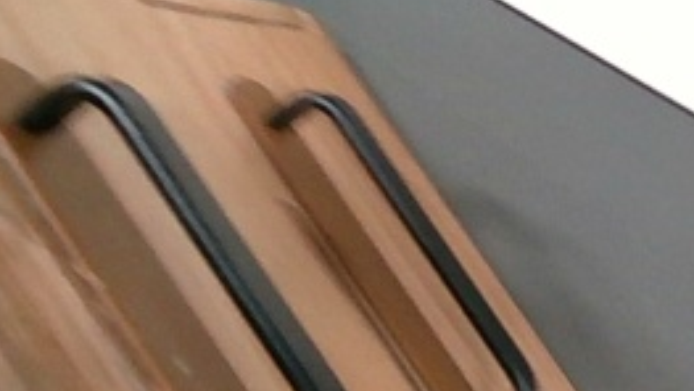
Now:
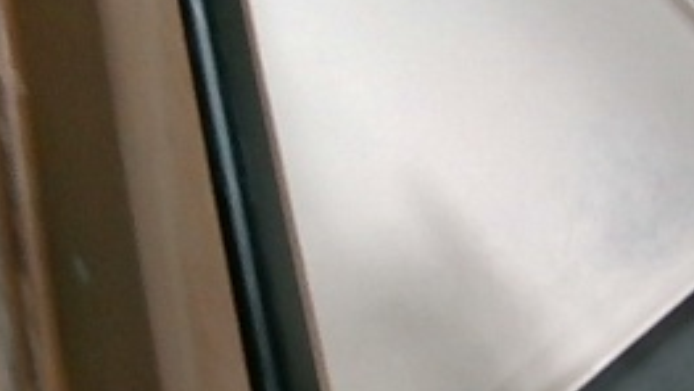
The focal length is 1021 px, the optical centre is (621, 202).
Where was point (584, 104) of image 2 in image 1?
out of view
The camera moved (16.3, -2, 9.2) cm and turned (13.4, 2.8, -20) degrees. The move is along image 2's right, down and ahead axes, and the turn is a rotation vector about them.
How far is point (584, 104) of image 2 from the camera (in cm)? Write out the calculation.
Match in image 1: out of view, so can't triangulate
Depth by eye: about 43.9 cm
